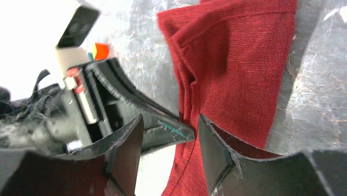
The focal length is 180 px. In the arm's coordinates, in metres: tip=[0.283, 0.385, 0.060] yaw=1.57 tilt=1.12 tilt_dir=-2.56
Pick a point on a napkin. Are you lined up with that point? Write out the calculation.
Napkin: at (241, 69)
Going straight down, the gripper lands at: (209, 113)
Offset right in the picture ≈ 0.041 m
Offset up in the picture ≈ 0.041 m
Picture right, in the arm's axes = (cos(yaw), sin(yaw)) = (cos(1.57), sin(1.57)) = (0.001, 1.000)
Picture up, in the arm's axes = (-sin(yaw), cos(yaw)) = (-1.000, 0.001)
Move = offset right · picture right + offset up · picture up = 0.041 · (0.001, 1.000) + 0.041 · (-1.000, 0.001) = (-0.041, 0.041) m
Goal = tip + move = (0.283, 0.385) + (-0.041, 0.041) = (0.242, 0.426) m
Length of the move = √((-0.041)² + 0.041²) = 0.058 m
Lined up (within 0.02 m)? 0.058 ≥ 0.02, so no
